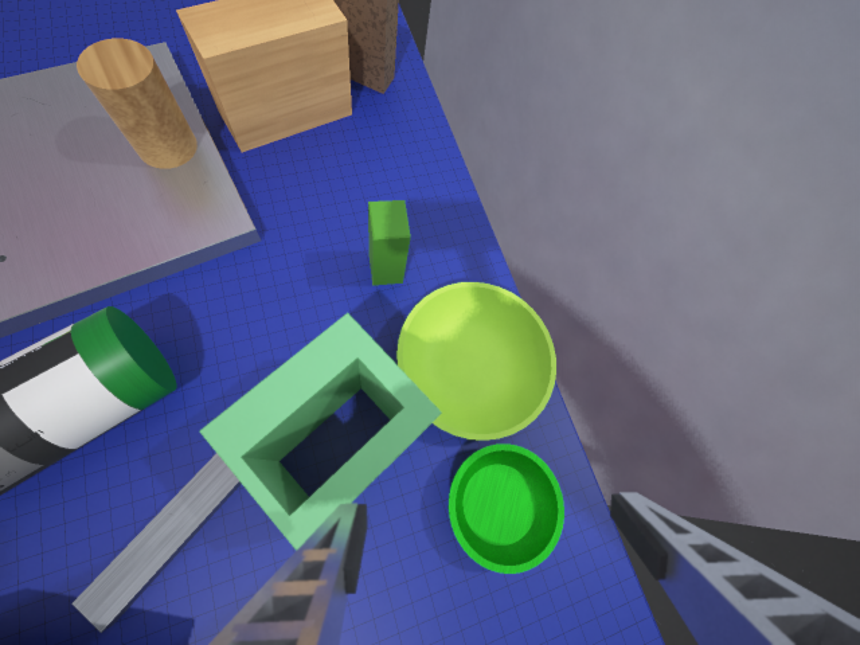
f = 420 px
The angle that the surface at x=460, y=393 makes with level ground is 1 deg.
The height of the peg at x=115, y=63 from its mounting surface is 6 centimeters.
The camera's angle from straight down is 21 deg.
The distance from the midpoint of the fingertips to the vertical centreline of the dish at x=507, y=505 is 3 centimeters.
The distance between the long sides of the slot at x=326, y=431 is 3 centimeters.
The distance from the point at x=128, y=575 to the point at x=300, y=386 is 12 centimeters.
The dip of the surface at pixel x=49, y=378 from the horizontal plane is 8 deg.
